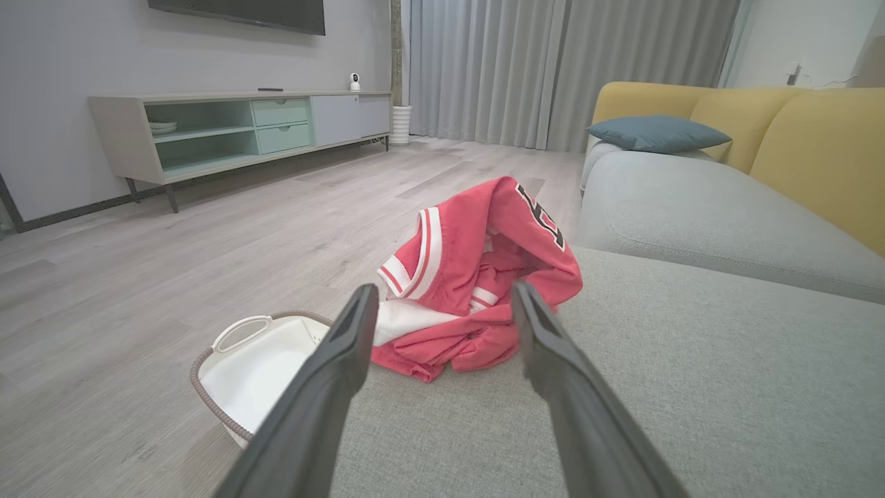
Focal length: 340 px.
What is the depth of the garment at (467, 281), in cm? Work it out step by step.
Actual size ≈ 19.3 cm
Edge pixels: (379, 365), (544, 209)
Apparent size = sqrt((544 - 379)^2 + (365 - 209)^2) = 227 px
Distance = focal length * actual size / apparent size = 340 * 19.3 / 227 = 28.9 cm
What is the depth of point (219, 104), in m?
1.81
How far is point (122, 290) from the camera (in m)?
1.00
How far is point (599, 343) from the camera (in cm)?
31.2
